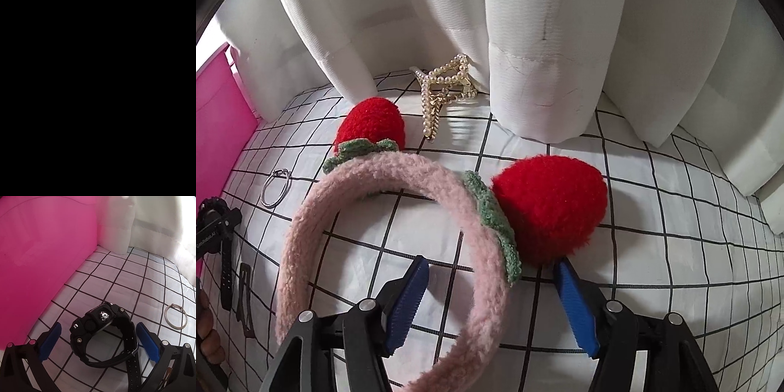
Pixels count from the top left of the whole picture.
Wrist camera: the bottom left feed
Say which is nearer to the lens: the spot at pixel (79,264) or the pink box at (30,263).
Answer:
the pink box at (30,263)
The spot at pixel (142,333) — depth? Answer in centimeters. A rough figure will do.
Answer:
9 centimeters
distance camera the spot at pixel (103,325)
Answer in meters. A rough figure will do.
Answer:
0.07 meters
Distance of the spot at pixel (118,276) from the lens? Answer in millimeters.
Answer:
162 millimeters
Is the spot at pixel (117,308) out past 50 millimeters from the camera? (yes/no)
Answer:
yes
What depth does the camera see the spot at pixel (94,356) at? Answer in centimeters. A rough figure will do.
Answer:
9 centimeters
